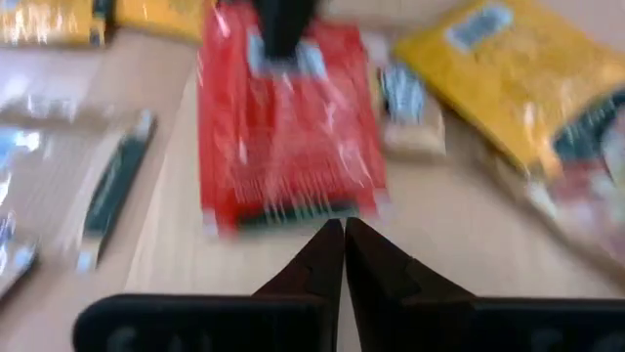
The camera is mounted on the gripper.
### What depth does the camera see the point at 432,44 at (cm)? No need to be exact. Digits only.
13

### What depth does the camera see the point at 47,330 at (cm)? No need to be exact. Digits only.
11

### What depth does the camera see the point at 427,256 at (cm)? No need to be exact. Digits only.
11

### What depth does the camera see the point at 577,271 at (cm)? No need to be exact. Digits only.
10

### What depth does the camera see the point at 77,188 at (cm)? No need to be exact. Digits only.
12

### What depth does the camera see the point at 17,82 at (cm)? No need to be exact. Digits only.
15

